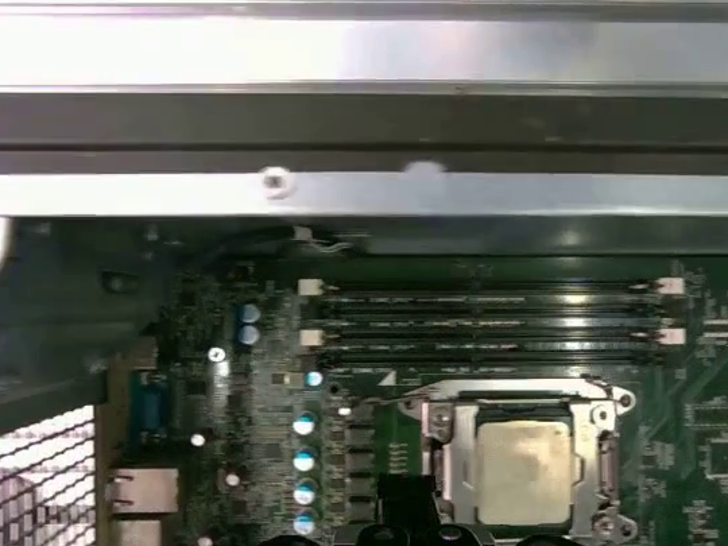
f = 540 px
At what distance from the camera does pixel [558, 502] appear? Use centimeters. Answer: 22
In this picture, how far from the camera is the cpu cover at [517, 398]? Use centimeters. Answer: 23
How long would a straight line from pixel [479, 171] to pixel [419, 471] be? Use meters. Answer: 0.17
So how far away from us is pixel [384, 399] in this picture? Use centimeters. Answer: 23
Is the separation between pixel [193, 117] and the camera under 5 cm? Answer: no
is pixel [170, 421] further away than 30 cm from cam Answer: no
